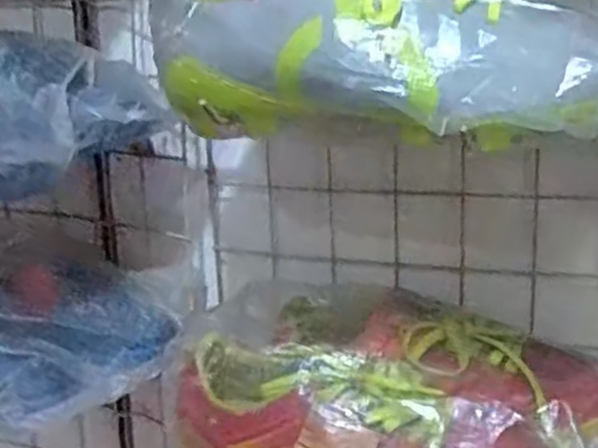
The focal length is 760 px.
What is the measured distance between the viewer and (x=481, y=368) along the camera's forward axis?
441 mm

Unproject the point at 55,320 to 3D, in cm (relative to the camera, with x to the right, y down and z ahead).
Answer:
(-16.3, 6.5, 52.3)

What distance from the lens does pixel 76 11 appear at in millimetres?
619

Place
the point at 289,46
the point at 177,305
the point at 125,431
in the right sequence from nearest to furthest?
the point at 289,46
the point at 177,305
the point at 125,431

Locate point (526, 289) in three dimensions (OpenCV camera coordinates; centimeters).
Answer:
(16.0, 4.6, 52.0)

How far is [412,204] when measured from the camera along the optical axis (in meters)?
0.538

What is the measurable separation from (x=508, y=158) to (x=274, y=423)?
0.236m

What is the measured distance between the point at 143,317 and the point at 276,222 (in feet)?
0.395

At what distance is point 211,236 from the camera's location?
0.616 m

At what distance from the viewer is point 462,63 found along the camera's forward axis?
1.085ft

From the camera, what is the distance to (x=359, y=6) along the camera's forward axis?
13.63 inches

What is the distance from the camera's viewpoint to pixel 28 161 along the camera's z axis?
1.476 feet

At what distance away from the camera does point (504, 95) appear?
321 mm

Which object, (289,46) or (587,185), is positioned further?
(587,185)

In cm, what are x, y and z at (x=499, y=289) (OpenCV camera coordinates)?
(14.3, 4.6, 52.7)

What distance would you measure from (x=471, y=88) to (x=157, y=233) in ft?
1.082

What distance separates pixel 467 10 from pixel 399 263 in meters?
0.244

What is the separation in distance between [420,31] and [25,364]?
0.314m

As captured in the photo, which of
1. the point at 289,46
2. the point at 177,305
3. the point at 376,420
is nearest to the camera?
the point at 289,46

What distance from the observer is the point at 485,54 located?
1.088ft

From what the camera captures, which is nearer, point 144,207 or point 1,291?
point 1,291

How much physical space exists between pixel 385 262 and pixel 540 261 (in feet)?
0.367
